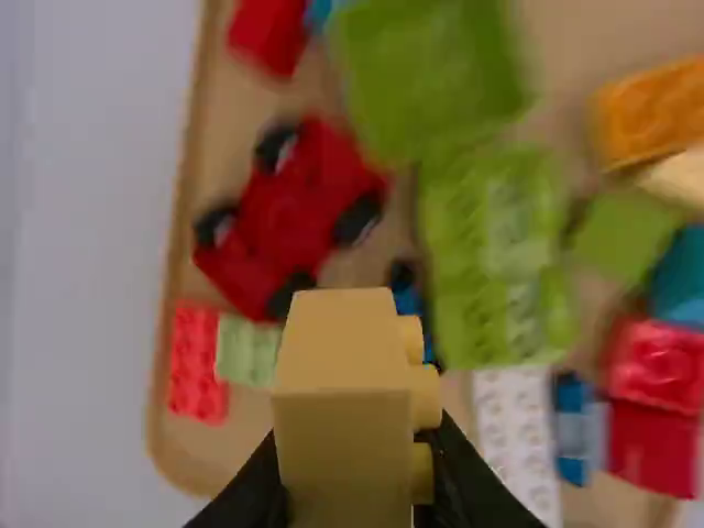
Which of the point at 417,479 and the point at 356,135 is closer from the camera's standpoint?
the point at 417,479

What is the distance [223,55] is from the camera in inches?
8.55

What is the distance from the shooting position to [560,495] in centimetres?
20.2

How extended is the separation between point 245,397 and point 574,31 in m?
0.24

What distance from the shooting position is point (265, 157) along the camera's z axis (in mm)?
192

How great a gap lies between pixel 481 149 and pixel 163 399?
0.714 feet

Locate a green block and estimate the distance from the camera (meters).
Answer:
(495, 254), 0.175 meters

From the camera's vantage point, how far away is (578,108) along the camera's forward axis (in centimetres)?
18.6

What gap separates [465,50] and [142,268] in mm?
201

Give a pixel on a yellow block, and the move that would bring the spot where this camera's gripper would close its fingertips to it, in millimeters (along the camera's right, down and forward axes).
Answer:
(342, 373), offset (-3, -20, -37)

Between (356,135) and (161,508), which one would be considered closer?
(356,135)

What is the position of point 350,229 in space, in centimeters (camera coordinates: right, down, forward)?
(-0.5, -1.7, 18.7)

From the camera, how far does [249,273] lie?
0.20 m

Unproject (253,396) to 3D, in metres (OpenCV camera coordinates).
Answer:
(-0.059, 0.070, 0.235)

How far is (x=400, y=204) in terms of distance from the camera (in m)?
0.20

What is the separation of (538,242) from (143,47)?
0.22m

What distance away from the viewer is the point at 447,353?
0.18 metres

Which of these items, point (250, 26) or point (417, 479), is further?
point (250, 26)

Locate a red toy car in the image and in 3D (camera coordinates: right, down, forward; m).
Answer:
[282,215], at (-0.035, -0.024, 0.190)

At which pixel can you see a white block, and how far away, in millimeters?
(518, 440), 194 millimeters

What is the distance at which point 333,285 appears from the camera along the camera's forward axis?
0.21 meters
